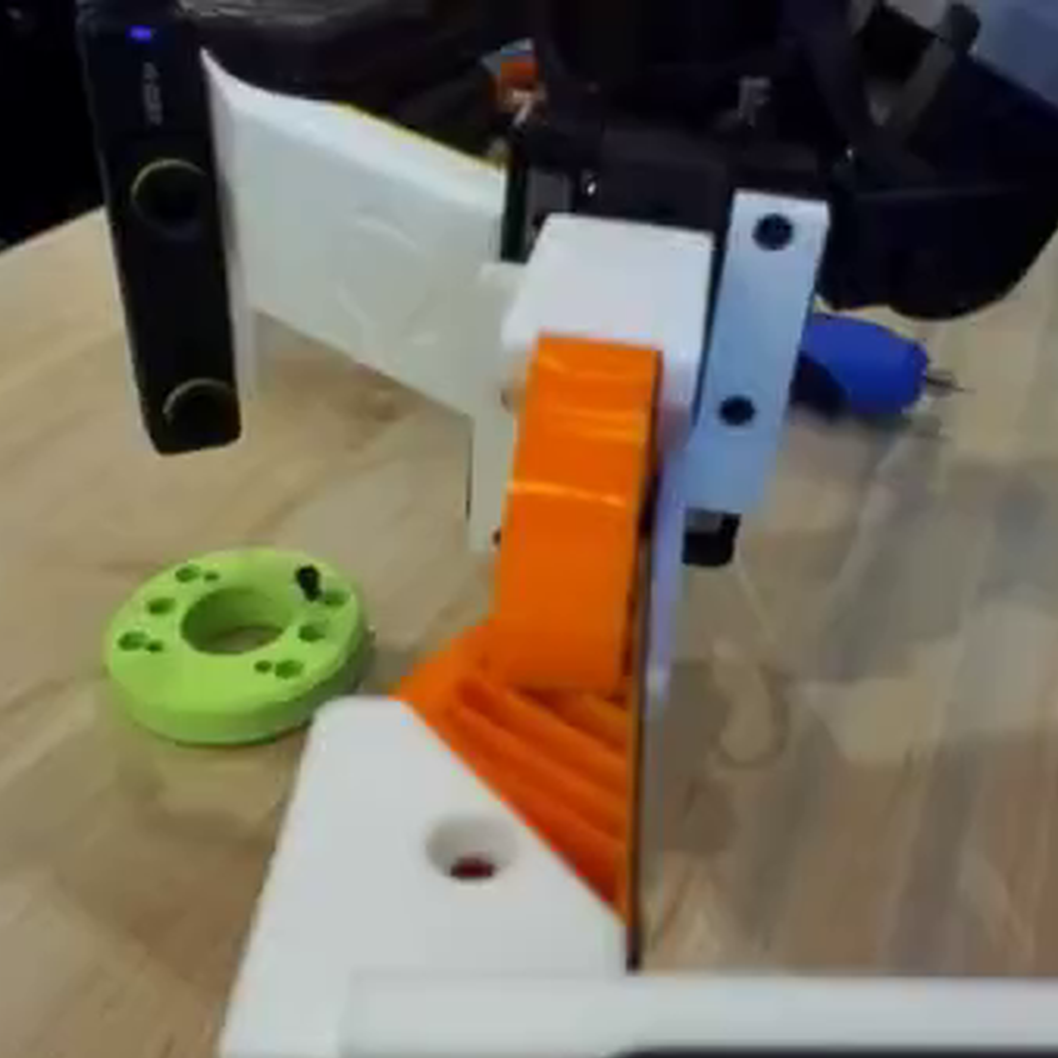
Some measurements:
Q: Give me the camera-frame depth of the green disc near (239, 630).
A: About 42.7 cm.
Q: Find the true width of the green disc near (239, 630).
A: About 8.6 cm.
